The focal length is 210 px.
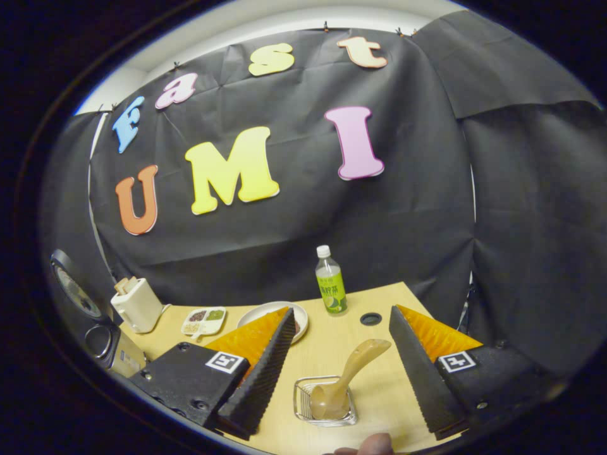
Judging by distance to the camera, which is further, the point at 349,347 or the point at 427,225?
the point at 427,225

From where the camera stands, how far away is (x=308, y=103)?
0.640 metres

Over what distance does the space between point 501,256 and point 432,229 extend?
0.316m

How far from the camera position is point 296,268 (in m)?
0.734

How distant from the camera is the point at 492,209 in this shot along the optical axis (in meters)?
0.493

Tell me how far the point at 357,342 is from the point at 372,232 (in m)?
0.441

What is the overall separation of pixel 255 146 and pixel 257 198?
22.0cm

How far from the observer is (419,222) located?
2.156ft

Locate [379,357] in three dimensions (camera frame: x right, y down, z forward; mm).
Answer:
(135, 292, 297)

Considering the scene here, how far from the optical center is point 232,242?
725 mm

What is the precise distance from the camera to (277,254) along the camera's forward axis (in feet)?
2.374

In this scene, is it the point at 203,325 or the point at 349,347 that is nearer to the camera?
the point at 349,347

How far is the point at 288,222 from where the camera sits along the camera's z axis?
2.311 feet

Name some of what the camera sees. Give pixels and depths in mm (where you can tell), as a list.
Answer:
- open rice cooker lid (75,290)
- wooden spoon (348,380)
- wire chopstick holder (325,402)
- wooden tabletop (375,304): 483 mm
- white plate (303,319): 475 mm
- green drink bottle (331,281): 452 mm

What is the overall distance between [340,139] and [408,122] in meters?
0.292

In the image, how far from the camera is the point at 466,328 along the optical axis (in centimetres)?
62.5

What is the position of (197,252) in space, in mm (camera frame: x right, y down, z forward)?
(-431, 108, 729)
